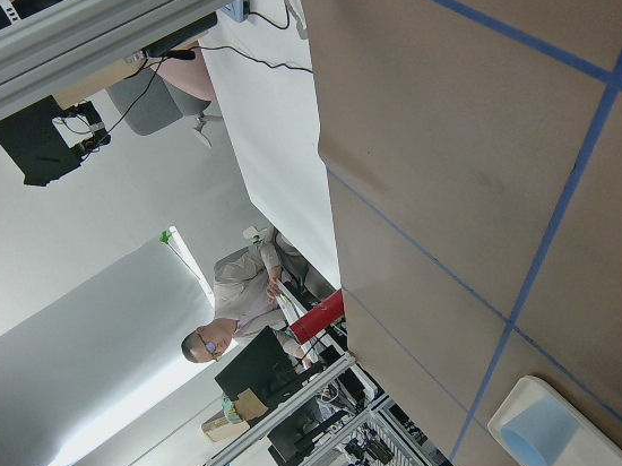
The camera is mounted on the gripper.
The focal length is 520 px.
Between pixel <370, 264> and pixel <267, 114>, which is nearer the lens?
pixel <370, 264>
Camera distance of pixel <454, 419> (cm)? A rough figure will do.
113
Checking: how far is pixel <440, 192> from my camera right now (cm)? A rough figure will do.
66
